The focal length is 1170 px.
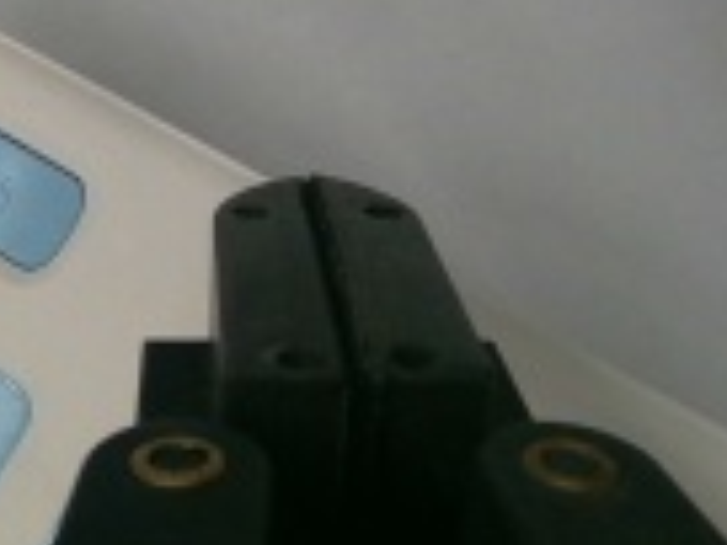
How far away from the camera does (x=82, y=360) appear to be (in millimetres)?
117

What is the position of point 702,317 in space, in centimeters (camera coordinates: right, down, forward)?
(3.7, 0.5, 13.9)

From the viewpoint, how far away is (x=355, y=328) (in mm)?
80

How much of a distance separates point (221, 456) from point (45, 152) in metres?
0.064

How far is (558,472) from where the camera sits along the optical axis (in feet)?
0.232

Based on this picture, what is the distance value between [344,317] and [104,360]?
4.3 cm

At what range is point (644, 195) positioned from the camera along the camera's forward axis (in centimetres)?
14.2

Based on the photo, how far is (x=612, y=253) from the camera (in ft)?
0.464

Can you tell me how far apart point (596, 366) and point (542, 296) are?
4.9 cm

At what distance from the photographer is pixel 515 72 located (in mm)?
147

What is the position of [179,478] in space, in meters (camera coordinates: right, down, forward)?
(-0.011, 0.012, 0.067)

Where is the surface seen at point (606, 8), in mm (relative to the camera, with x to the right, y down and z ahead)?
(29, -33, 147)

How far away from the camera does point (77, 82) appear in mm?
124

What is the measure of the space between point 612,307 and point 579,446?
0.069m

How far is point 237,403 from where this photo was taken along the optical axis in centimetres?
7.4

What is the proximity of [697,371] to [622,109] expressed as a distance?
3.2cm

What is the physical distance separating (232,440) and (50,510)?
5.1 cm

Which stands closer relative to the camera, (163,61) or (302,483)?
(302,483)

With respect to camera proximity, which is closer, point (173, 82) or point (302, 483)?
point (302, 483)

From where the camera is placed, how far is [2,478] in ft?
0.378
